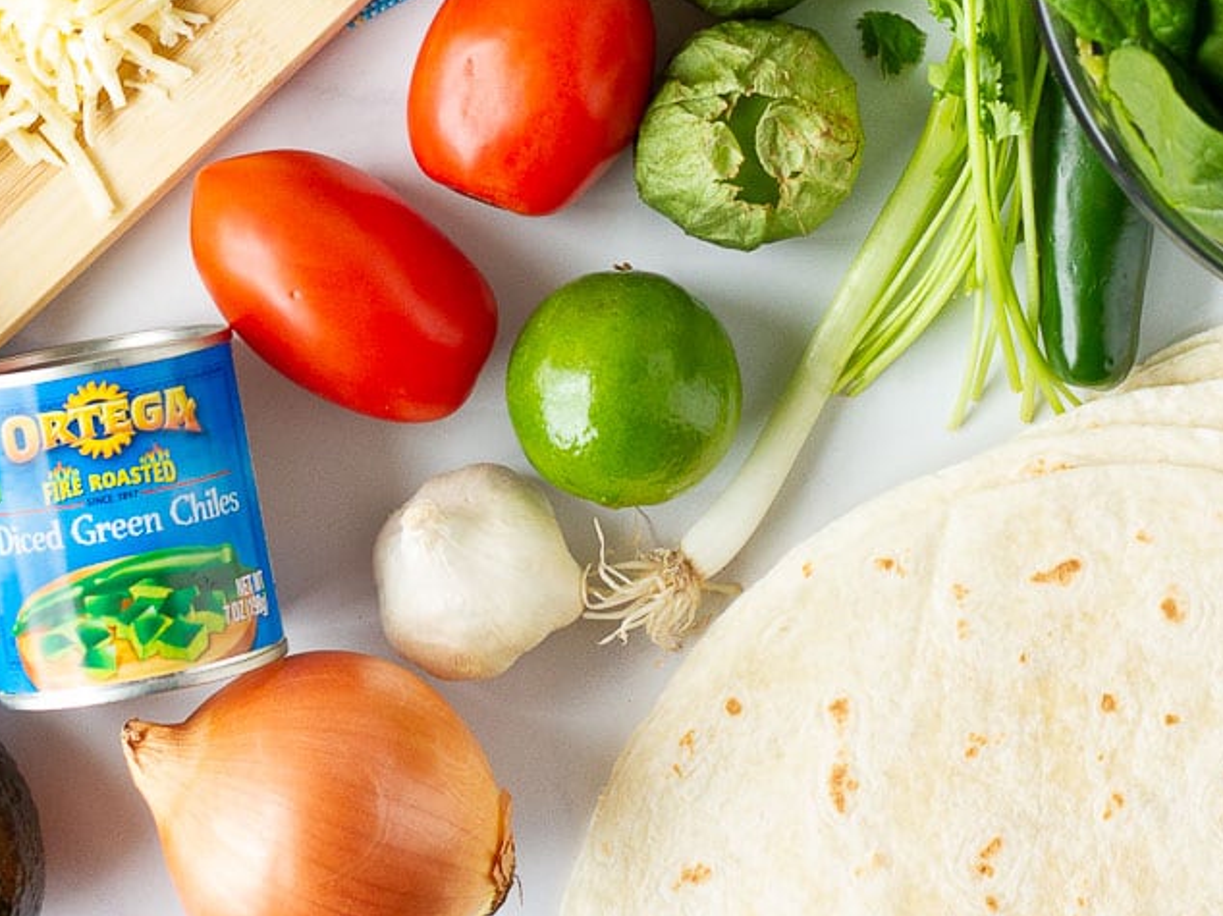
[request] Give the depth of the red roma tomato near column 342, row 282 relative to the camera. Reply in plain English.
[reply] Looks like 544 mm.
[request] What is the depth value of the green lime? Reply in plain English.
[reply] 534 mm, roughly.
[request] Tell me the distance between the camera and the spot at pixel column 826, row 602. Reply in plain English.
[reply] Looks like 560 mm.
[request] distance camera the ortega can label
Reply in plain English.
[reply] Estimated at 529 mm.
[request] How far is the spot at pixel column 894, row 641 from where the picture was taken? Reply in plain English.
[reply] Somewhere near 555 mm.
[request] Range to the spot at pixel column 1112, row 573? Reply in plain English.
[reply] The spot at pixel column 1112, row 573 sits about 553 mm away.
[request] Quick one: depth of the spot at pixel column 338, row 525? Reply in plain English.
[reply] Estimated at 587 mm.
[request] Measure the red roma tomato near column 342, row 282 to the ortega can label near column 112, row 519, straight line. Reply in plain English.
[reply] 73 mm
